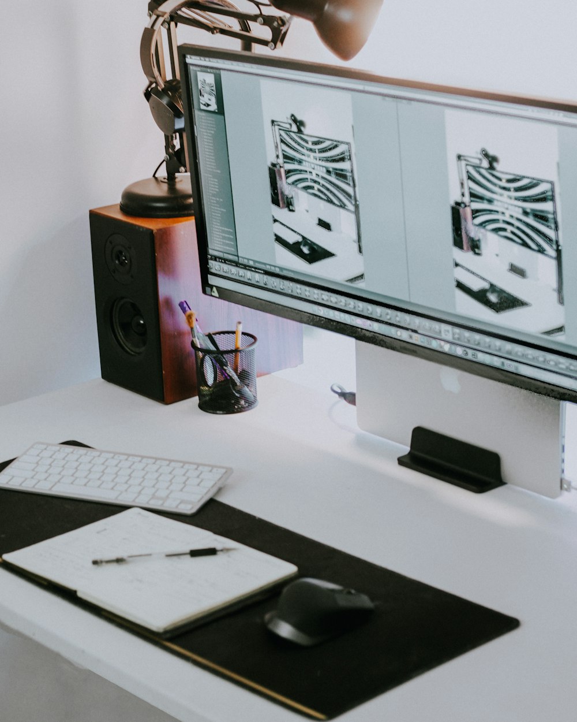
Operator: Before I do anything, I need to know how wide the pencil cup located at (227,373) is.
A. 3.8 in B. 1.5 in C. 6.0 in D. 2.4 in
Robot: A. 3.8 in
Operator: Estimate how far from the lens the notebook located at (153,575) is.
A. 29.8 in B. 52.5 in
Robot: B. 52.5 in
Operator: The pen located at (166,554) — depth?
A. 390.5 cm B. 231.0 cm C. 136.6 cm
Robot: C. 136.6 cm
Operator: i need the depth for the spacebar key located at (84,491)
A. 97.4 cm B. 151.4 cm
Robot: B. 151.4 cm
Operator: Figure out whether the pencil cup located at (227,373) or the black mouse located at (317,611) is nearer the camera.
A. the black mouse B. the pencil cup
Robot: A. the black mouse
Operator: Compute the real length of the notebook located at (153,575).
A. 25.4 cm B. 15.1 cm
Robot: A. 25.4 cm
